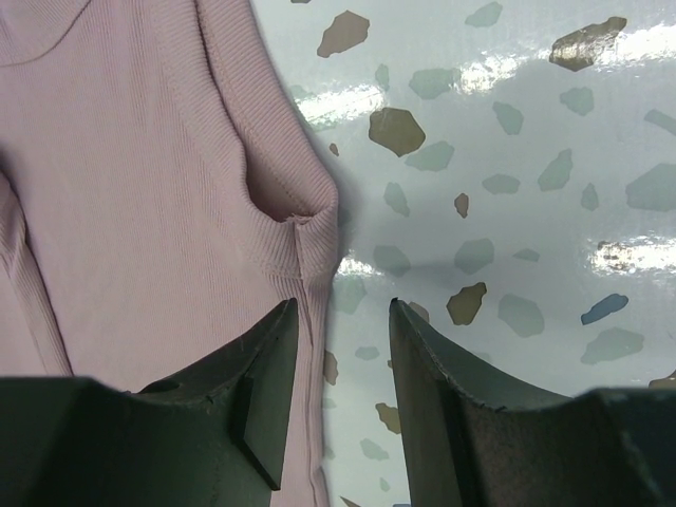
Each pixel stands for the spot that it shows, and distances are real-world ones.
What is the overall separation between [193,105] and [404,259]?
0.358 feet

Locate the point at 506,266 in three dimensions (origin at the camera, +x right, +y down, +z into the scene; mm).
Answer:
(58, 2, 150)

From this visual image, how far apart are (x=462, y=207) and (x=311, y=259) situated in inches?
2.41

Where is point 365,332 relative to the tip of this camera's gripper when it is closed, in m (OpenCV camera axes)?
(0.010, 0.014, 0.033)

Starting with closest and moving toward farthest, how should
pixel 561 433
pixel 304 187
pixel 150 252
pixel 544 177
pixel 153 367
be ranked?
pixel 561 433 < pixel 544 177 < pixel 304 187 < pixel 150 252 < pixel 153 367

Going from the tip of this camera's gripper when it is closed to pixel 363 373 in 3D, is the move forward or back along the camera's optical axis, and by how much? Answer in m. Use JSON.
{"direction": "forward", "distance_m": 0.041}

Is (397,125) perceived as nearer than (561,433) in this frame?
No

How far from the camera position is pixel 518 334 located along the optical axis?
15.7cm

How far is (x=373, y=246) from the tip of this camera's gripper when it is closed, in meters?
0.032

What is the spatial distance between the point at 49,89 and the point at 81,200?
0.056m

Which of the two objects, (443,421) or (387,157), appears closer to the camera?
(443,421)

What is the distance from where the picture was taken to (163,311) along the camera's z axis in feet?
0.749

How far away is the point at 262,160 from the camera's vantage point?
0.172 meters

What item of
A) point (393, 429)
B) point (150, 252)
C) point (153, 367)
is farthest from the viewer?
point (153, 367)

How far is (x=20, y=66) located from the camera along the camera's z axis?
20.8cm

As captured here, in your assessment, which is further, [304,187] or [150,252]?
[150,252]

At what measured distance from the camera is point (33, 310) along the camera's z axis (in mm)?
275

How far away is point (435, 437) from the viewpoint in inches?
2.85

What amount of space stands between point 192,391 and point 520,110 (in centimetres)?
12.4

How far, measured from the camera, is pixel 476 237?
0.150 meters

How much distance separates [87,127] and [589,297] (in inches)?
9.30

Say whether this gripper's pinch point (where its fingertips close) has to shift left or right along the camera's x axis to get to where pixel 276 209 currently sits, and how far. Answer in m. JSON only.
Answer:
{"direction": "left", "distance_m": 0.028}

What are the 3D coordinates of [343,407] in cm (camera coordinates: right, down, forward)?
(-0.1, 7.1, 20.2)

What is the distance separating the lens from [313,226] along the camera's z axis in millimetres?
158

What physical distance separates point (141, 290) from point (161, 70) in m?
0.117

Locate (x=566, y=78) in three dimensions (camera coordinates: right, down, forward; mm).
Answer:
(67, -55, 125)

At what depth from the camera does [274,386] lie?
10.0 cm
